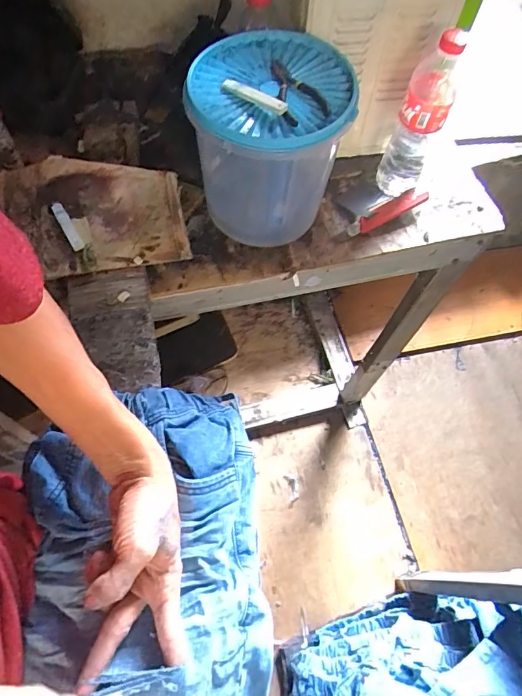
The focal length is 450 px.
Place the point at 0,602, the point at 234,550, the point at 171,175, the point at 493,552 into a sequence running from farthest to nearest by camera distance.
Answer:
the point at 493,552, the point at 171,175, the point at 234,550, the point at 0,602

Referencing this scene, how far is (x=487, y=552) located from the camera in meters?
1.30

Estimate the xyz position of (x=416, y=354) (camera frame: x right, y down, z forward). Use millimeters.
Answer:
(529, 21, 1522)

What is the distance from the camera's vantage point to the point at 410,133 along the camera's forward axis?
62.2cm

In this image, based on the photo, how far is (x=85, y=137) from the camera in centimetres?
70.1

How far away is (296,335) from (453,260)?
2.616 feet

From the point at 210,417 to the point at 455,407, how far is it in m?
1.23

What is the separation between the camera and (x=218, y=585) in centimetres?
40.2

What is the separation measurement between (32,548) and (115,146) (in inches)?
22.68

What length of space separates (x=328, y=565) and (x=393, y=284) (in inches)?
37.11

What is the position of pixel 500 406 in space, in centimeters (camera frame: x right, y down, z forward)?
(80.7, 19.8, 150.9)

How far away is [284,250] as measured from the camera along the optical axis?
641 millimetres

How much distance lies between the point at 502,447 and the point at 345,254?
1.13 metres

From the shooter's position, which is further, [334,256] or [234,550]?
[334,256]

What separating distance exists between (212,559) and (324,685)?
835mm

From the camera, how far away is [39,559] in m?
0.41

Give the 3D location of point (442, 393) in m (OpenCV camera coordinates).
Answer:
(0.611, 0.154, 1.504)

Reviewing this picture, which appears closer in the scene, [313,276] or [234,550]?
[234,550]

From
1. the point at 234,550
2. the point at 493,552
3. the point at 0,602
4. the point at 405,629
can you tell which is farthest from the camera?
the point at 493,552

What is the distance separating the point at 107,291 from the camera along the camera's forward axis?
0.55 metres

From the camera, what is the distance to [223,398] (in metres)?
0.56

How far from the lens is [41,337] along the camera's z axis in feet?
1.18
